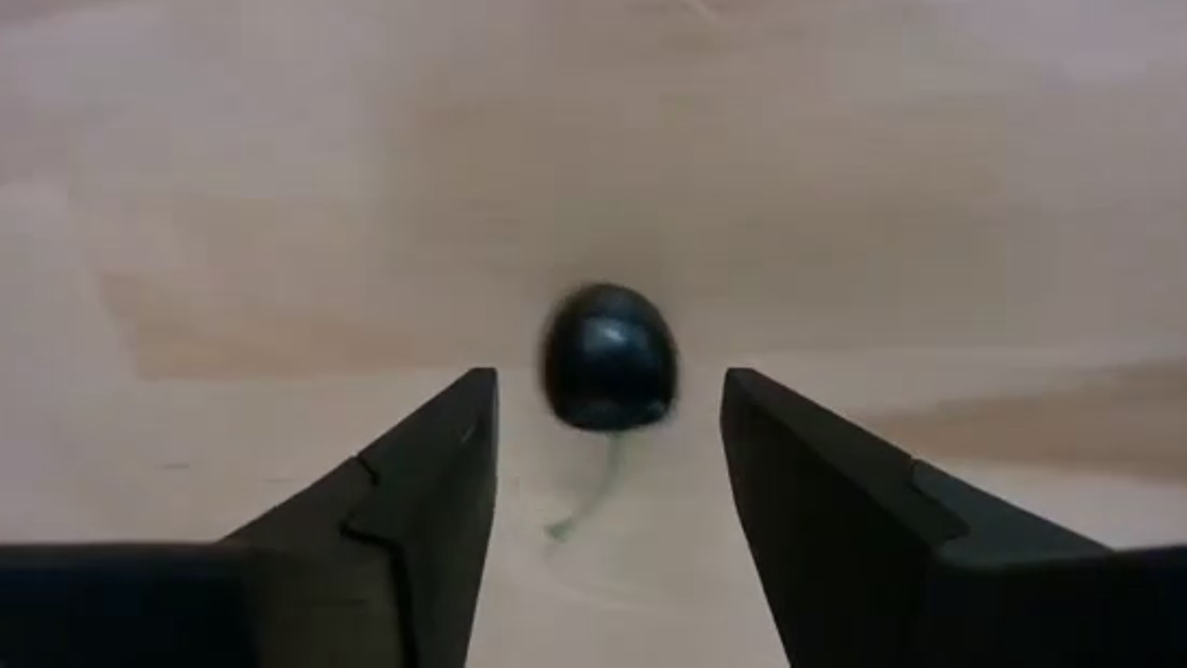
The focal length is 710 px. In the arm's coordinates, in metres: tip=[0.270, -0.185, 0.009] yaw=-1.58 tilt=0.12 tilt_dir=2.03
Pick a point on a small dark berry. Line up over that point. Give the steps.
Small dark berry: pixel (609, 357)
Where the gripper would land: (626, 372)
Offset right in the picture ≈ -0.003 m
Offset up in the picture ≈ 0.002 m
Picture right, in the arm's axes = (cos(yaw), sin(yaw)) = (cos(-1.58), sin(-1.58)) = (-0.009, -1.000)
Picture up, in the arm's axes = (-sin(yaw), cos(yaw)) = (1.000, -0.009)
Move = offset right × picture right + offset up × picture up = -0.003 × (-0.009, -1.000) + 0.002 × (1.000, -0.009) = (0.002, 0.003) m
Target = tip + move = (0.270, -0.185) + (0.002, 0.003) = (0.272, -0.182) m
Distance to move = √(0.002² + 0.003²) = 0.004 m
Lined up already (within 0.02 m)? 0.004 < 0.02, so yes
